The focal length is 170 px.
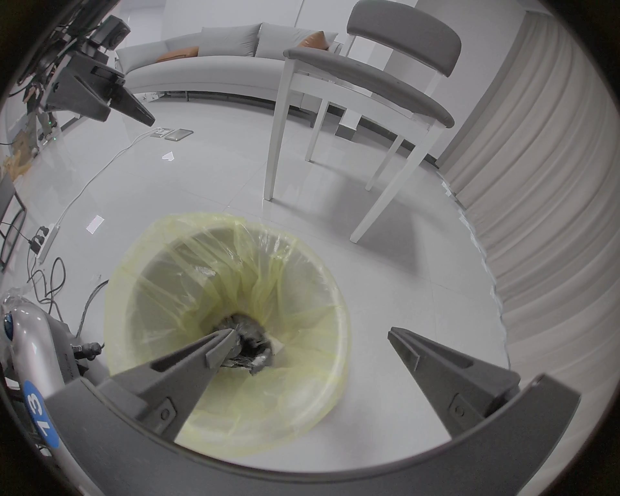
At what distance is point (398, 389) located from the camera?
32.8 centimetres

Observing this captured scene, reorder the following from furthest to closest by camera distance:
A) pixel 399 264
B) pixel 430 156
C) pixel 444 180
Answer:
pixel 430 156 > pixel 444 180 > pixel 399 264

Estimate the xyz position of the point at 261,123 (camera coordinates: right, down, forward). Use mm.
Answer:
(-323, -836, 943)

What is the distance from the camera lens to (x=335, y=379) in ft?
0.423

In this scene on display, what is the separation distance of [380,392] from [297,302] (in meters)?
0.372

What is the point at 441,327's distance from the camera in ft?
1.516

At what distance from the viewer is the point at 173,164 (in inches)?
21.44

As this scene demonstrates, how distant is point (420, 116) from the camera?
234mm

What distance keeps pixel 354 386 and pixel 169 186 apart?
33.24 inches

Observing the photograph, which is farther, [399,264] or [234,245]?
[399,264]

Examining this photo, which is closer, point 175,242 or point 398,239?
point 175,242

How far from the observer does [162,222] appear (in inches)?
6.71

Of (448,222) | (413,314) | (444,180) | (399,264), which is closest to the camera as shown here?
(413,314)

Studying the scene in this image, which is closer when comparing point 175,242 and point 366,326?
point 175,242

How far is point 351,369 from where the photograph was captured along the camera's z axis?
1.123 feet

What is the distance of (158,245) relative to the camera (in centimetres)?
14.8

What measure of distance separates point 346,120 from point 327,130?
170mm

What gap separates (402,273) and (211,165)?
2.832 ft

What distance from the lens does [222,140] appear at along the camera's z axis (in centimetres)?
71.7

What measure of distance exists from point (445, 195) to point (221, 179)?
170.0 centimetres

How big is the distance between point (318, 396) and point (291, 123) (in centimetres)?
141.3

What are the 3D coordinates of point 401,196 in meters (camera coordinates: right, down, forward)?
(0.531, -0.298, 0.867)

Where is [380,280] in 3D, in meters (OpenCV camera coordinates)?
(0.229, 0.103, 0.507)
